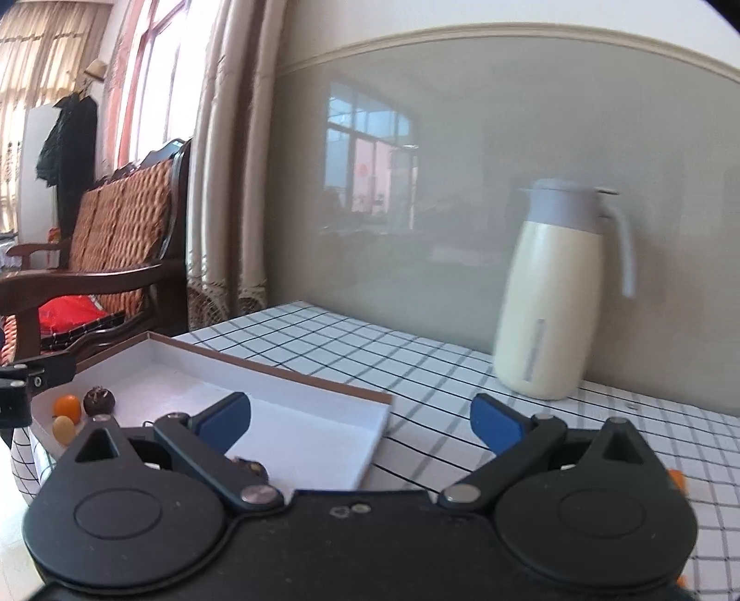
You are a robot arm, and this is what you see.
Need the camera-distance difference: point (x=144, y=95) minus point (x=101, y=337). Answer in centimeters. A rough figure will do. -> 69
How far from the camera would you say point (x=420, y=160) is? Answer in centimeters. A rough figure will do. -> 54
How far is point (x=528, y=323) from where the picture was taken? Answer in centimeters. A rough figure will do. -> 38
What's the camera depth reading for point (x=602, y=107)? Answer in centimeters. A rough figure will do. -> 35
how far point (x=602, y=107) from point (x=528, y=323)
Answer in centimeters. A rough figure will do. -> 36
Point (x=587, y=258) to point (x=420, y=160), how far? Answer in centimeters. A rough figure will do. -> 33
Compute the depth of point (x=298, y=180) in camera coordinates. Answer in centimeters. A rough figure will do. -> 70
